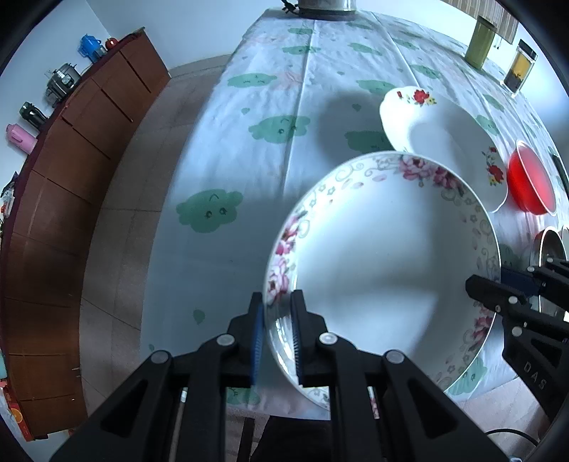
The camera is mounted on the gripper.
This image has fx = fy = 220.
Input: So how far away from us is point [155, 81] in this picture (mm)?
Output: 1452mm
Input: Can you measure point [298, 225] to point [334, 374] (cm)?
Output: 8cm
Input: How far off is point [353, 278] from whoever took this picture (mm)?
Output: 137mm
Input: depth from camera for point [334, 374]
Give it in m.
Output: 0.06m
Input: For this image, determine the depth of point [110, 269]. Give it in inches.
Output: 45in
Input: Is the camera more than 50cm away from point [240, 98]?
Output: nope
